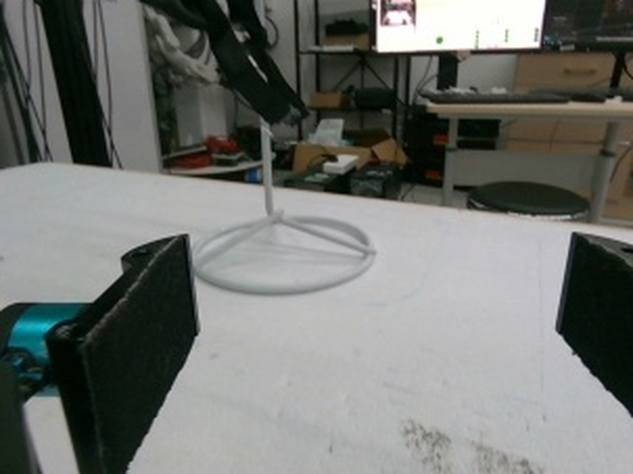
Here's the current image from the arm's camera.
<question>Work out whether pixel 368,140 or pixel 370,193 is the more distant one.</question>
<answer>Pixel 368,140.</answer>
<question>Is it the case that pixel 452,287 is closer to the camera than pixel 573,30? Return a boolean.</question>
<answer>True</answer>
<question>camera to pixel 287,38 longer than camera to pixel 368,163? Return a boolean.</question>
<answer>True</answer>
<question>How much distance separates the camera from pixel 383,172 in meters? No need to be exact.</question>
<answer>1.9 m.</answer>
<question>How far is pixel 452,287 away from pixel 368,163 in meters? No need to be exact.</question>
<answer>1.8 m.</answer>
